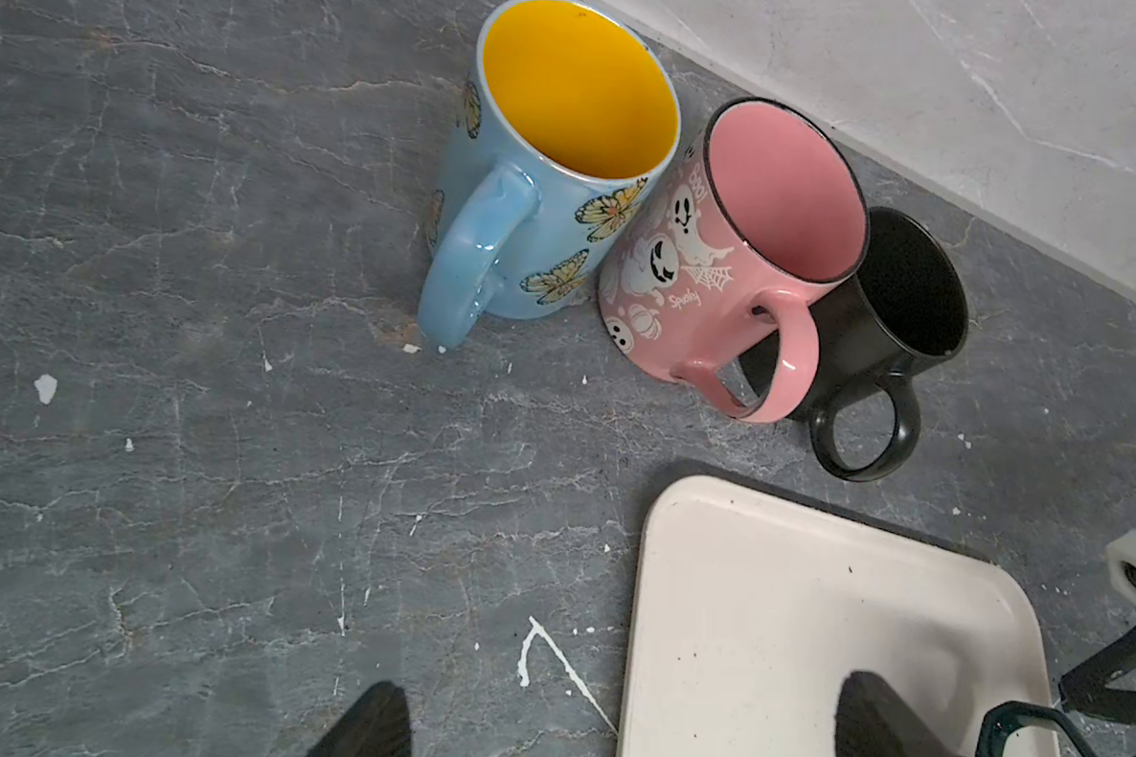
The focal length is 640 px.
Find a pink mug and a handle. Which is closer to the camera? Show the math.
Pink mug: pixel (783, 198), depth: about 31.6 cm
Handle: pixel (458, 286), depth: about 22.8 cm
Depths: 22.8 < 31.6
Closer: handle
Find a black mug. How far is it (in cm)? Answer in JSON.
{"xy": [867, 330], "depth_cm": 30.7}
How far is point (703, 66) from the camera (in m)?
0.479
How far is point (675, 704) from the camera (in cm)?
28.8
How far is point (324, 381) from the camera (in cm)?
27.8
